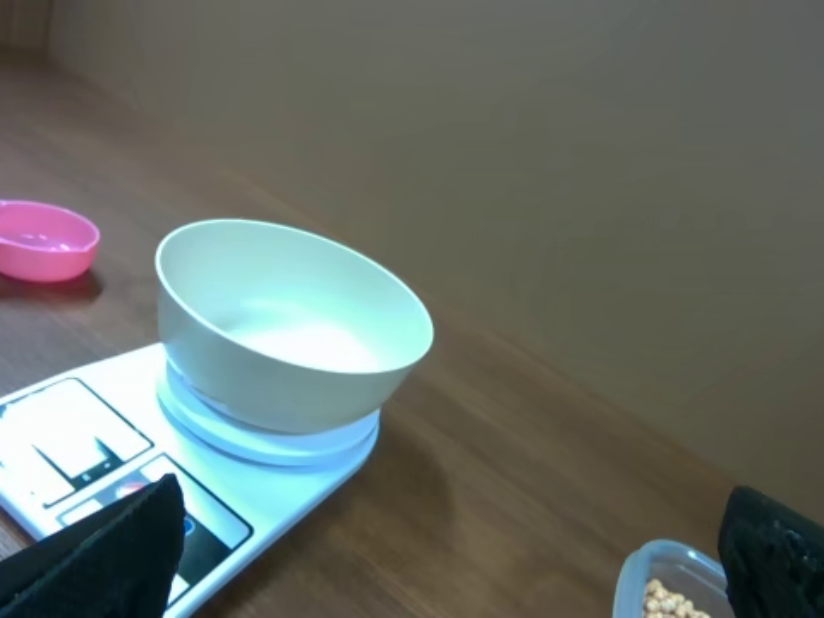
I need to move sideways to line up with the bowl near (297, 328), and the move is 114 millimetres to the left.
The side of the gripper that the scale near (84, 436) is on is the left.
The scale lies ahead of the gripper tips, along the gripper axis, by 154 millimetres.
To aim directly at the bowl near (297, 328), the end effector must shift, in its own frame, down.
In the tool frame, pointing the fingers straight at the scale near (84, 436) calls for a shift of 188 millimetres to the left and 104 millimetres down.
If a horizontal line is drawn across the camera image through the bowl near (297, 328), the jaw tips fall below it.
